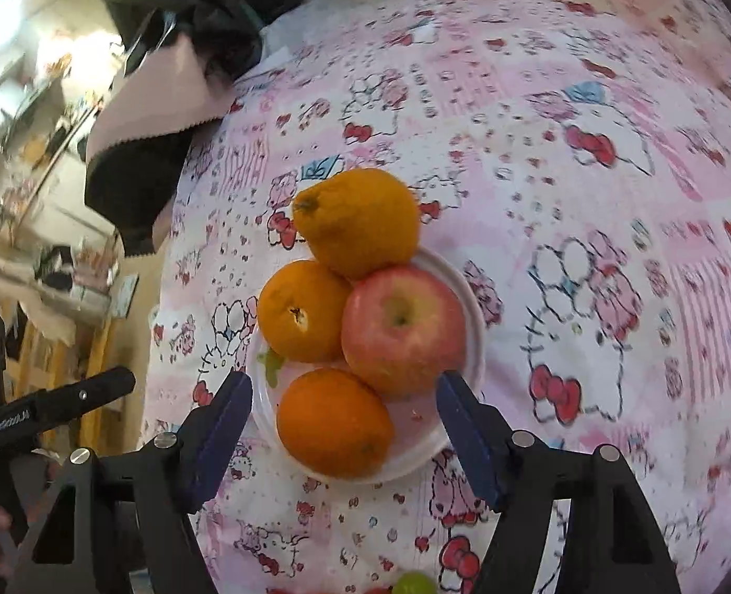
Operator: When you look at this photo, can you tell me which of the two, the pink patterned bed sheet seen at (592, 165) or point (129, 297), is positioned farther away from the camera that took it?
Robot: Point (129, 297)
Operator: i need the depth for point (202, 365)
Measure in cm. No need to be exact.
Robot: 32 cm
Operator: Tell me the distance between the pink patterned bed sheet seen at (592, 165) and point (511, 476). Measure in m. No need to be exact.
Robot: 0.27 m
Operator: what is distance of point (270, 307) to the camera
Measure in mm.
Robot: 233 mm
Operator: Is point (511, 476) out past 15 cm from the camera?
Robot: No
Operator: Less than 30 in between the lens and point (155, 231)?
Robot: Yes
